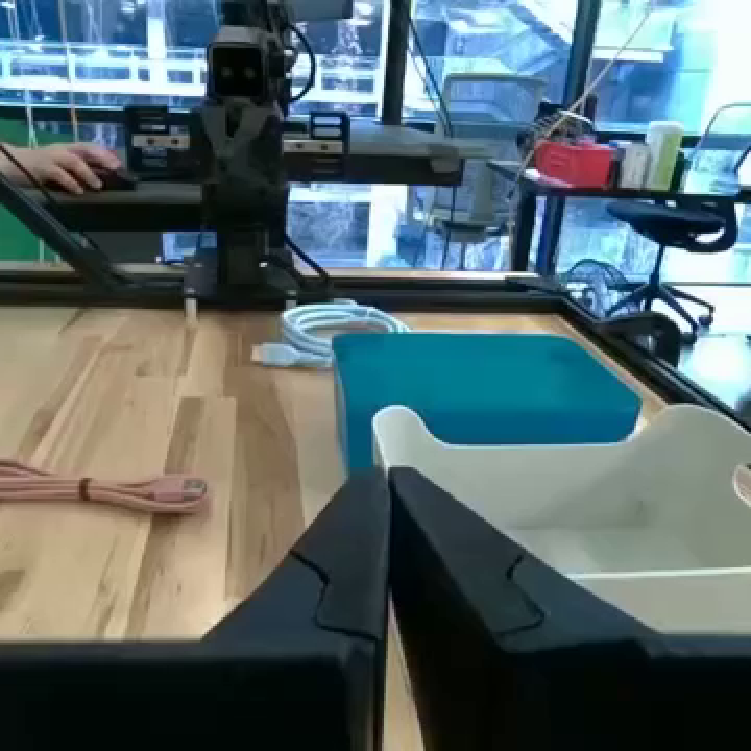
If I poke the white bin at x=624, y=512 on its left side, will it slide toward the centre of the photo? no
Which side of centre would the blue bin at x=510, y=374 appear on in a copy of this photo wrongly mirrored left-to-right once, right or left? left
